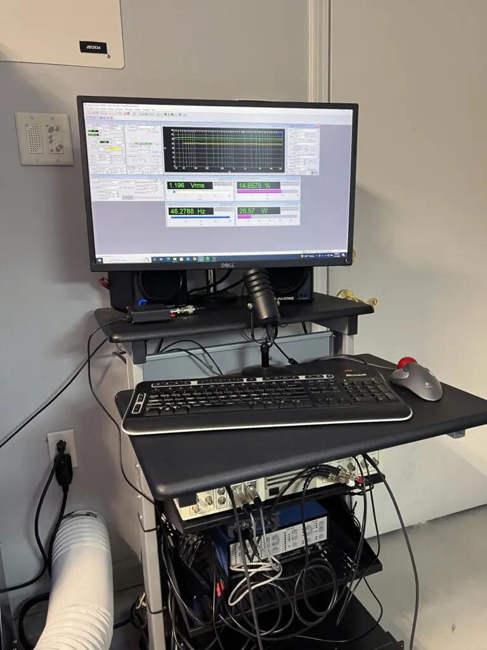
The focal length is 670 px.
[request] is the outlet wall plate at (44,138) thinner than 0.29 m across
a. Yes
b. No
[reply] a.
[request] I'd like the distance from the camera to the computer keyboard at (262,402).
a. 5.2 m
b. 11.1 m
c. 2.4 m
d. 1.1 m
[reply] d.
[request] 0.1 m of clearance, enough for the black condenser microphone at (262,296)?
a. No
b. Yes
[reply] b.
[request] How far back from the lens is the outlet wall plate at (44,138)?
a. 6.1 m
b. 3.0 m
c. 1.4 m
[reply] c.
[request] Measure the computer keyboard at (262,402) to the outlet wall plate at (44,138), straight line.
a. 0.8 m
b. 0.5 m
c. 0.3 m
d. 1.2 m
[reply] a.
